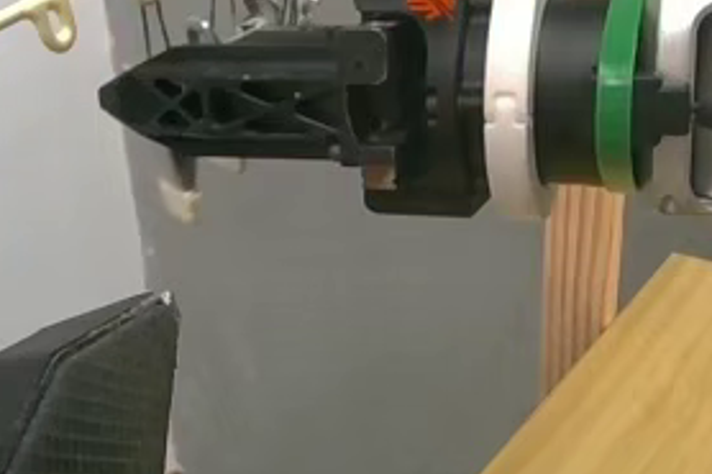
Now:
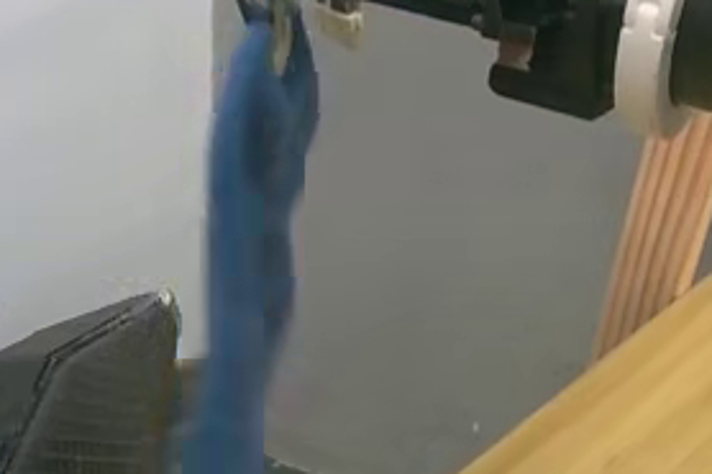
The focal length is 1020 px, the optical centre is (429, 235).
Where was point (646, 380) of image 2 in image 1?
[590, 411]
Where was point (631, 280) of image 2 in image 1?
[562, 319]
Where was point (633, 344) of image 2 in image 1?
[573, 379]
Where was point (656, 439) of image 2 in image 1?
[608, 464]
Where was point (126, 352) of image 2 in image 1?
on the gripper
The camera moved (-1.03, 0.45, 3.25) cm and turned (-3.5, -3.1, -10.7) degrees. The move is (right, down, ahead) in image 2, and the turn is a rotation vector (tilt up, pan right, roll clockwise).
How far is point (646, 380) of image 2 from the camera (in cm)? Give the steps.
Same point in image 1: (590, 411)
Lens distortion: small
Without the rotation = (590, 411) rotated by (3.5, 3.1, 10.7) degrees = (615, 381)
Disparity in x = 615 − 646 = -31 px
Pixels from centre = 615 − 429 = 186 px
Depth = (focal length × move right − pixels from centre × move ahead) ÷ disparity = (1020 × (-1.03) − 186 × 3.25) ÷ (-31) = (-1050.6 − 604.5) ÷ (-31) = -1655.1 ÷ (-31) = 53.4 cm
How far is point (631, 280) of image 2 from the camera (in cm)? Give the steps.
Same point in image 1: (562, 319)
Lens distortion: small
Without the rotation = (562, 319) rotated by (3.5, 3.1, 10.7) degrees = (605, 286)
Disparity in x = 605 − 631 = -26 px
Pixels from centre = 605 − 429 = 176 px
Depth = (focal length × move right − pixels from centre × move ahead) ÷ disparity = (1020 × (-1.03) − 176 × 3.25) ÷ (-26) = (-1050.6 − 572) ÷ (-26) = -1622.6 ÷ (-26) = 62.4 cm
